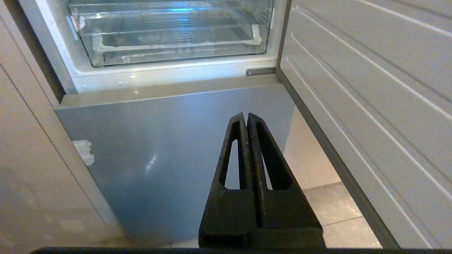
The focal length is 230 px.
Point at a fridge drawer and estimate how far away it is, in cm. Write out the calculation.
Pixel: (169, 35)
Endpoints: (77, 33), (268, 33)
Size in pixels = 268 − 77 = 191 px
Physical size ≈ 44.4 cm
Distance = focal length × physical size / size in pixels = 230 × 44.4 / 191 = 53.5 cm
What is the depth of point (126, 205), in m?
0.740
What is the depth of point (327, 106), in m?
0.355
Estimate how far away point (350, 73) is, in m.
0.297
